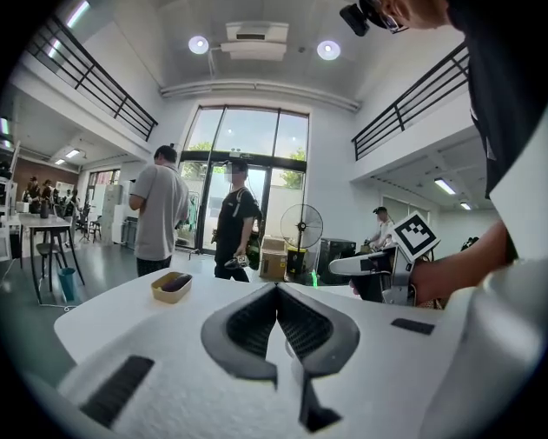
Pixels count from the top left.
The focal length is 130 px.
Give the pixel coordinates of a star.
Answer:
Can't see any star.
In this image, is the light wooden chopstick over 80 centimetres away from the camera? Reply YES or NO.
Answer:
No light wooden chopstick in this image.
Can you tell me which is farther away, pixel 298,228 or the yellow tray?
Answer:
Pixel 298,228.
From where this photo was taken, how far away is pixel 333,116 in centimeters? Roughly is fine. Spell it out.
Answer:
Three hundred thirty-one centimetres.
